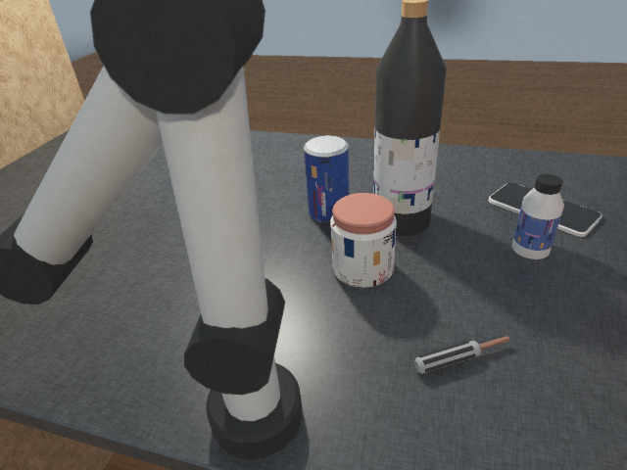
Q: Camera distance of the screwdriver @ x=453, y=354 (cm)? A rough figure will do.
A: 48
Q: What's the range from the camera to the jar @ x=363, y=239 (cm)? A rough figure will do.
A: 55
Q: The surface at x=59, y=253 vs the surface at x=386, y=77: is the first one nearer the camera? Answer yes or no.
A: yes
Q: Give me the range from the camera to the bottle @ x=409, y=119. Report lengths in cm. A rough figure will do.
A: 58
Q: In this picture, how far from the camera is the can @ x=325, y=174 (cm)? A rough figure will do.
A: 67
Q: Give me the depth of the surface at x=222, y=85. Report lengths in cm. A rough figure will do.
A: 22
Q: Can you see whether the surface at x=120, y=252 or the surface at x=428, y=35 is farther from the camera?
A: surface at x=120, y=252
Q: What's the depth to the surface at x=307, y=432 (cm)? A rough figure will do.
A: 44
